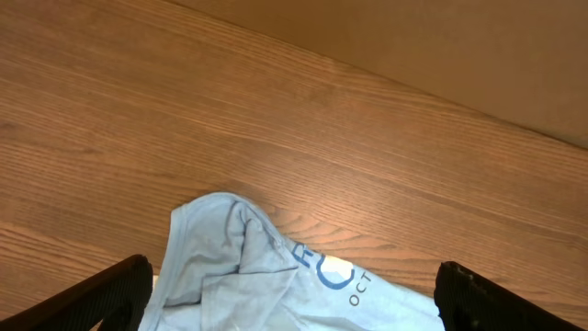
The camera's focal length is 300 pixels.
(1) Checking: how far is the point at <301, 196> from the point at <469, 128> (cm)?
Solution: 30.7 cm.
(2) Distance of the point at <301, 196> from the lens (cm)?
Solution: 43.5 cm.
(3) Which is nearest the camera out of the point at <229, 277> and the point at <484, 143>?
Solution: The point at <229, 277>.
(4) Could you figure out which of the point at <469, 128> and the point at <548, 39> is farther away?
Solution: The point at <469, 128>.
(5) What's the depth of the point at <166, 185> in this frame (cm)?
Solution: 41.2 cm.
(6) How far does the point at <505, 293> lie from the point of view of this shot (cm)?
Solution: 7.0 cm.
